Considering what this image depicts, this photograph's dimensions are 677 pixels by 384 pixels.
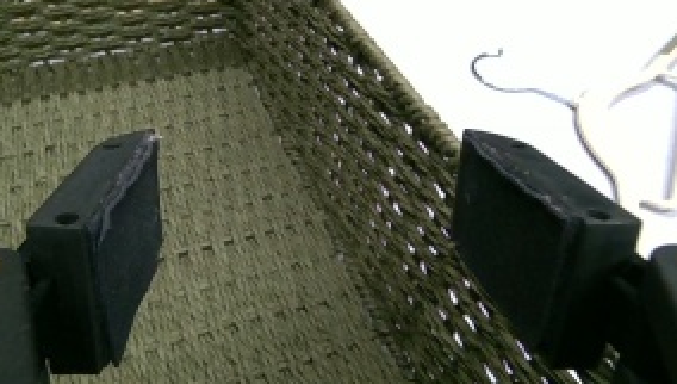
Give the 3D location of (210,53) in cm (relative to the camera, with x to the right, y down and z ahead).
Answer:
(-9.6, -10.4, 37.6)

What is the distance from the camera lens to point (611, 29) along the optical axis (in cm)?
48.1

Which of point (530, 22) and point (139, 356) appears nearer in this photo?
point (139, 356)

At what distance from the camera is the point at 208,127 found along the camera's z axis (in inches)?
12.85

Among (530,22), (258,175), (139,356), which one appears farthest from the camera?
(530,22)

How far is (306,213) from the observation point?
0.957 feet

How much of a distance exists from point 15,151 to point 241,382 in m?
0.198

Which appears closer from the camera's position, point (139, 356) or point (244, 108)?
point (139, 356)

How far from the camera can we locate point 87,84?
0.337m

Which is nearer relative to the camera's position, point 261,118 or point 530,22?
point 261,118

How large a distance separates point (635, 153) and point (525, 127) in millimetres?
72

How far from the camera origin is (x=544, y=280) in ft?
0.279

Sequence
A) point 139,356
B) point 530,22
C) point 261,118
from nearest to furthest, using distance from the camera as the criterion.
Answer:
point 139,356 < point 261,118 < point 530,22

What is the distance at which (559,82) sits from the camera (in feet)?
1.372

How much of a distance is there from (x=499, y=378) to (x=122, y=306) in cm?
13.5

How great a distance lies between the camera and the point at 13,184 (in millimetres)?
275

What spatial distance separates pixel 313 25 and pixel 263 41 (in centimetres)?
8.9

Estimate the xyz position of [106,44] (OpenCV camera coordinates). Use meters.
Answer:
(-0.167, -0.106, 0.350)

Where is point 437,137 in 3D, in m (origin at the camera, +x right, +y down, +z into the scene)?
(0.033, -0.019, 0.179)

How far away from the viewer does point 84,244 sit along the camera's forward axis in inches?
2.73

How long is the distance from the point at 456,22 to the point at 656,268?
417 mm

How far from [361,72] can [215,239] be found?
0.392 ft

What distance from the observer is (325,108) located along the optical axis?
0.257 metres
